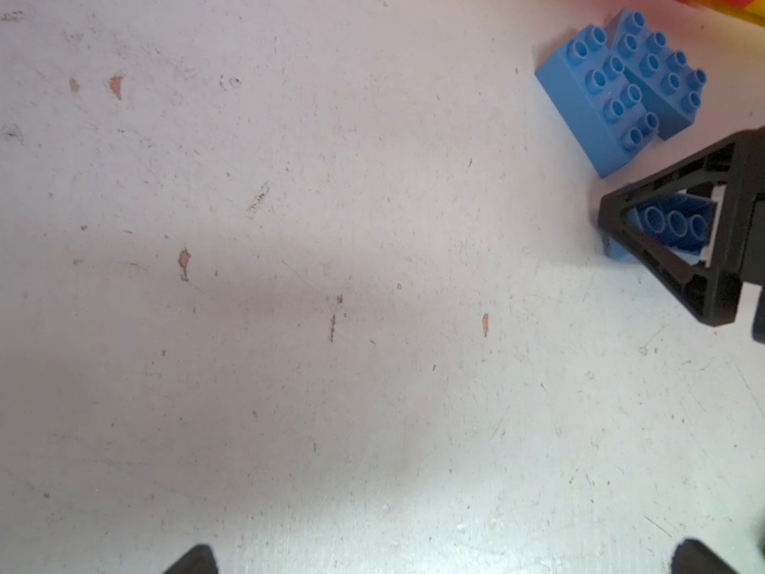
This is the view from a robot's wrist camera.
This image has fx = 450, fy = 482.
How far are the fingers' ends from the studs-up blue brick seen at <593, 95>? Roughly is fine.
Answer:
216 mm
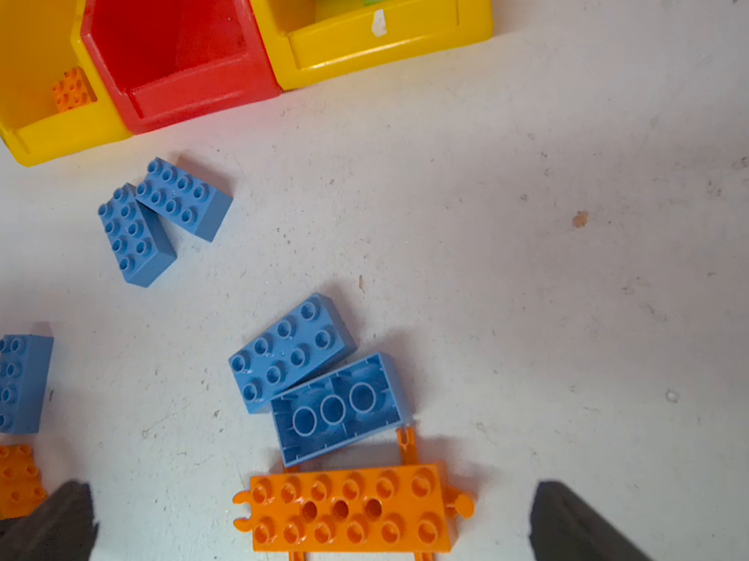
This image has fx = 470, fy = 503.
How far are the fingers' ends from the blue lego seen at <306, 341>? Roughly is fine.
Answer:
153 mm
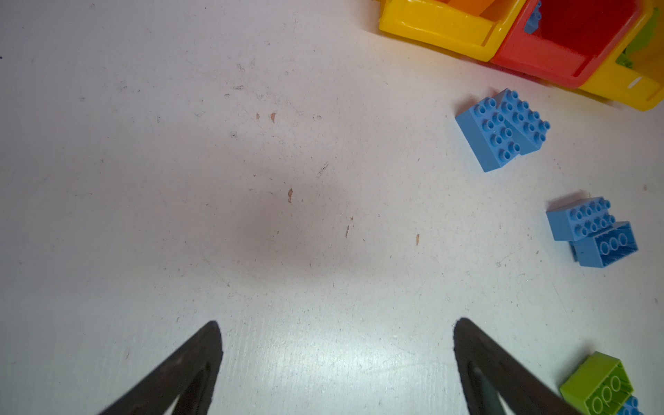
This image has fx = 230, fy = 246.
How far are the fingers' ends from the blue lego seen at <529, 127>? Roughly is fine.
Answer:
277 mm
